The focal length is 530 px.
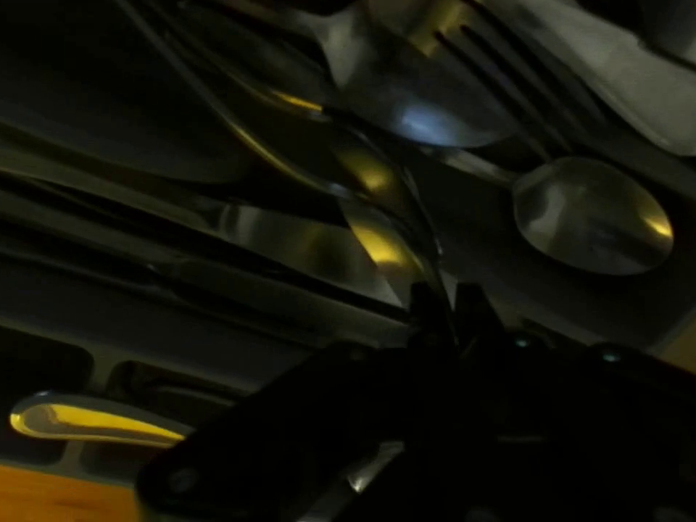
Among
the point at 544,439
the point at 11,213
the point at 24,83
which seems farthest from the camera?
the point at 11,213

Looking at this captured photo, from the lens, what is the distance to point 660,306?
201 mm

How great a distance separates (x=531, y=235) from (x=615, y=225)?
2.9 centimetres

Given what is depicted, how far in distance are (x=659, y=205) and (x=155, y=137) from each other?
17.2 cm

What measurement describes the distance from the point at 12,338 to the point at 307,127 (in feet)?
0.472

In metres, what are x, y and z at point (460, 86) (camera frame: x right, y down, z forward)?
(0.033, -0.051, 0.156)

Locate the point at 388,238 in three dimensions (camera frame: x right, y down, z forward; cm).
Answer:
(1.2, -0.7, 16.4)

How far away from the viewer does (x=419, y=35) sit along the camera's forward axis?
149 millimetres

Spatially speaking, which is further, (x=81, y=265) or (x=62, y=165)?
(x=81, y=265)

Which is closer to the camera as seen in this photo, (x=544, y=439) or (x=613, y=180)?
(x=544, y=439)

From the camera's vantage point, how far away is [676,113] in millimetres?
151

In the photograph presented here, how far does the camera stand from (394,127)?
0.553 feet

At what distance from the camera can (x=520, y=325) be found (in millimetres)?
215

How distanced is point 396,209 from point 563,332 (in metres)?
0.081

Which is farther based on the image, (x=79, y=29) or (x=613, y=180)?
(x=613, y=180)

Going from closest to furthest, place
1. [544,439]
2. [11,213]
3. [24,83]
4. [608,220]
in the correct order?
[544,439], [24,83], [11,213], [608,220]

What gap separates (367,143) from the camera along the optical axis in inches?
6.69

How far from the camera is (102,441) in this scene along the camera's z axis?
0.655ft

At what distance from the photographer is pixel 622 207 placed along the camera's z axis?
190mm

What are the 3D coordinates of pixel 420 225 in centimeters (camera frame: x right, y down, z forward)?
(2.2, -1.1, 16.4)

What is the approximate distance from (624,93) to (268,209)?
0.366 ft

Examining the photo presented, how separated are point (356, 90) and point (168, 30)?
0.193 ft

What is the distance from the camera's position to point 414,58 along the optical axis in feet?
0.506
